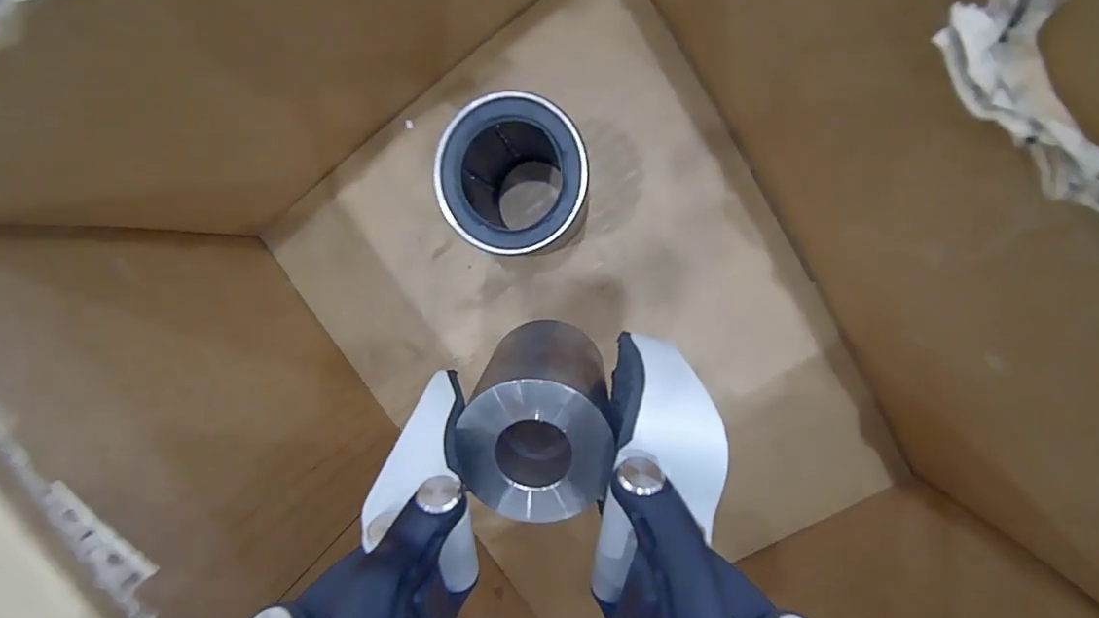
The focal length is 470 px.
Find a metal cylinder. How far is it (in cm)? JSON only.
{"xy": [533, 446], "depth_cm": 10.5}
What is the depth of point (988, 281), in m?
0.107
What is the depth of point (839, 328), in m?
0.212
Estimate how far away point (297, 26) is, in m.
0.134
